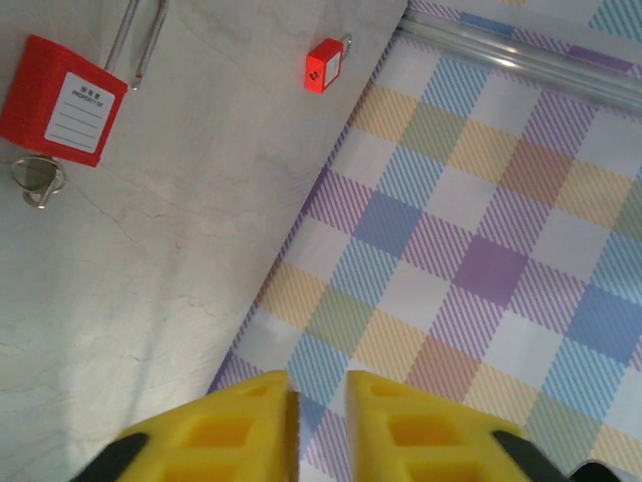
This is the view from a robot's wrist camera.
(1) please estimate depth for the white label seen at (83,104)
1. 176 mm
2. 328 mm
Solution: 1
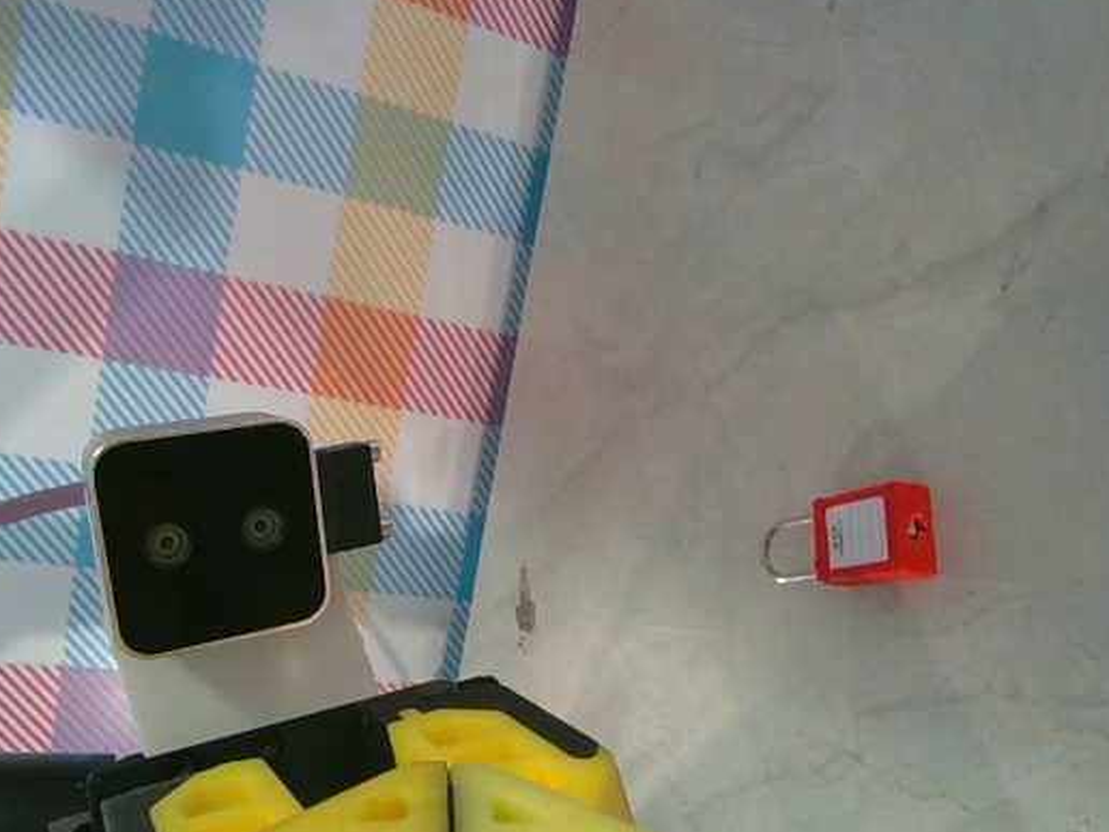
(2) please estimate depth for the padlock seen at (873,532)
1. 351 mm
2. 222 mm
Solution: 1
